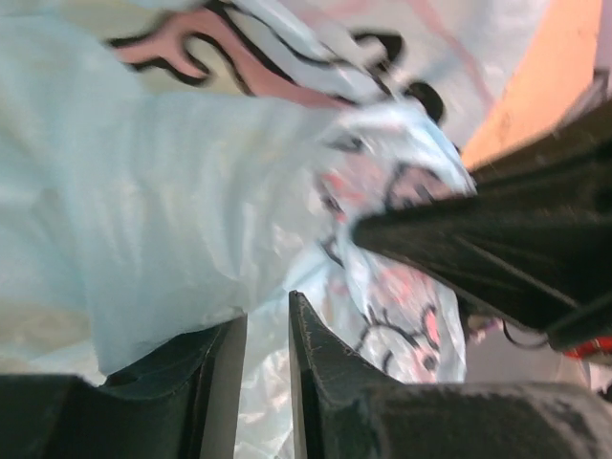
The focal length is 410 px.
Question: In terms of distance from the camera, does point [336, 356] exceed point [139, 207]?
Answer: no

Question: In three-dimensional space, how far apart are point [336, 356] and point [139, 207]?
Answer: approx. 10.0 centimeters

Question: Please tell me the depth of point [74, 87] as seen from the camera.
Answer: approx. 13.5 centimeters

Question: So how far away from us is point [43, 201] in this picture?
Answer: approx. 13.3 centimeters

Question: Who's farther from the camera here, point [362, 284] or point [62, 227]?
Answer: point [362, 284]

Question: What's the range from the camera to point [237, 127]?
Answer: approx. 16.4 centimeters

Question: How much distance lies between point [62, 227] and point [362, 284], point to point?
Answer: approx. 11.3 centimeters

Question: If you measured straight from point [43, 201] to point [237, 127] with a ruler, what would you get?
Answer: approx. 7.5 centimeters

